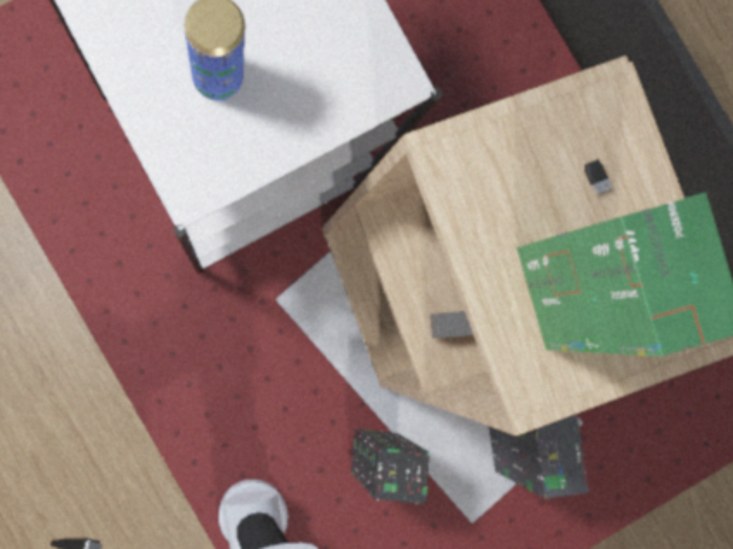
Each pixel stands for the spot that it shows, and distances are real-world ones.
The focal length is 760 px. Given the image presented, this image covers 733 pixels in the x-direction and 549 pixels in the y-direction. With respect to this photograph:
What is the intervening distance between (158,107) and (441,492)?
32.07 inches

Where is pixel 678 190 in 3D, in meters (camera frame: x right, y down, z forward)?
(0.269, -0.073, 0.724)

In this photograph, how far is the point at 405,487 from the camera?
105.7 cm

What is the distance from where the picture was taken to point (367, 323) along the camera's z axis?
1259 millimetres

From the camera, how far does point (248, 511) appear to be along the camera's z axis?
42.72 inches

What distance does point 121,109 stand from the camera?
74.8cm

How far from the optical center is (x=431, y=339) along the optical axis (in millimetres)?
975

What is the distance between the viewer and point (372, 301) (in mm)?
1263

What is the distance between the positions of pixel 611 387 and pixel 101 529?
1433 mm

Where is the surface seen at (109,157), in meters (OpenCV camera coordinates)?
(-0.425, -0.195, 1.218)

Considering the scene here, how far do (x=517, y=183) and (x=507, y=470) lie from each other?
2.177 ft

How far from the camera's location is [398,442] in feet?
3.71

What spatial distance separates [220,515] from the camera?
46.28 inches

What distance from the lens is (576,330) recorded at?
623mm

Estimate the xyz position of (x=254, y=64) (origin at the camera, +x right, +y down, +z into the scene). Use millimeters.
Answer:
(-115, -215, 776)
